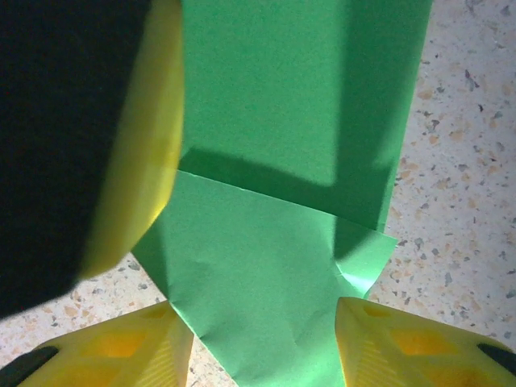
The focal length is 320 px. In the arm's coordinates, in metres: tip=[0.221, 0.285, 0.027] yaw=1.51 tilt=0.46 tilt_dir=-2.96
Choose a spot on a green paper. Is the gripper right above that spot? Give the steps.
Green paper: at (240, 260)
Where the gripper would land: (267, 303)
Error right in the image ~ -0.008 m
Error up in the image ~ 0.015 m
Image right, in the arm's axes = (cos(yaw), sin(yaw)) = (cos(1.51), sin(1.51)) = (0.061, 0.998)
Image up, in the arm's axes = (-sin(yaw), cos(yaw)) = (-0.998, 0.061)
Move = error right * image right + error up * image up = -0.008 * (0.061, 0.998) + 0.015 * (-0.998, 0.061) = (-0.015, -0.007) m
Target = tip + move = (0.221, 0.285) + (-0.015, -0.007) = (0.206, 0.278) m
Distance to move = sqrt((-0.015)**2 + (-0.007)**2) = 0.017 m
Lined up (within 0.02 m)? 0.017 < 0.02, so yes
